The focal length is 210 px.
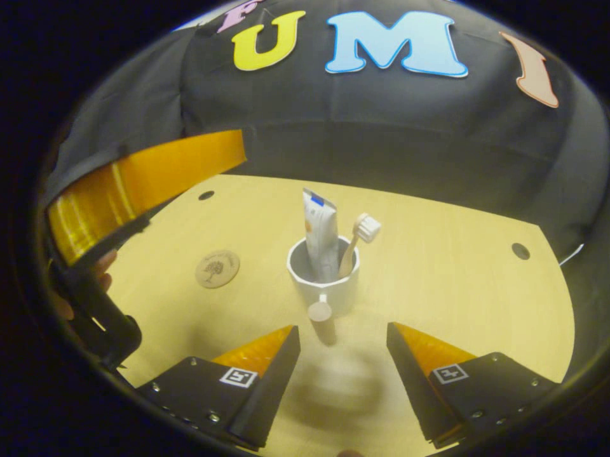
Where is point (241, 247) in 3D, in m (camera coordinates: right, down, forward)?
(-0.143, 0.047, 0.443)

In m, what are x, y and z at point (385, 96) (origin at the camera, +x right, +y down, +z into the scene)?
(0.184, -0.392, 0.395)

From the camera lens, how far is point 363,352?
0.226 metres

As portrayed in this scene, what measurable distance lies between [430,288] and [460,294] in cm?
5.9

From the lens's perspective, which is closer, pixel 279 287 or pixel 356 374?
pixel 356 374

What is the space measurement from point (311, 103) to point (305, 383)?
0.721 metres

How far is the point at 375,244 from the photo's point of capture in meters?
0.395

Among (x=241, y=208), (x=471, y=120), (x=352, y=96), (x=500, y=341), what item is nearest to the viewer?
(x=500, y=341)

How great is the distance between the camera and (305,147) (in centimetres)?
61.5

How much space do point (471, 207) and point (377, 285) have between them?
17.12 inches

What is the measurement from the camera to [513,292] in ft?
0.703

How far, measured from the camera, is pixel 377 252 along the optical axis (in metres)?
0.378

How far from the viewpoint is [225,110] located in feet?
2.088

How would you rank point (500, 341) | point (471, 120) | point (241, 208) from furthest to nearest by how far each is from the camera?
point (241, 208)
point (471, 120)
point (500, 341)

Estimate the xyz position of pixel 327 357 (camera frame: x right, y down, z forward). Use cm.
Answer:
(2.1, 20.1, 23.0)

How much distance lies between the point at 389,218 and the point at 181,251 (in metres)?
0.534

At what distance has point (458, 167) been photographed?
413 millimetres

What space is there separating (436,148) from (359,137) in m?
0.216

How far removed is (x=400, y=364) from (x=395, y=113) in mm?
571

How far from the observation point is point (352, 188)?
1.974 ft

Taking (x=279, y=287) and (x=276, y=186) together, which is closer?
(x=279, y=287)

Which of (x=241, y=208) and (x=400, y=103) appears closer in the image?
(x=400, y=103)

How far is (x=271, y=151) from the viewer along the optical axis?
26.95 inches
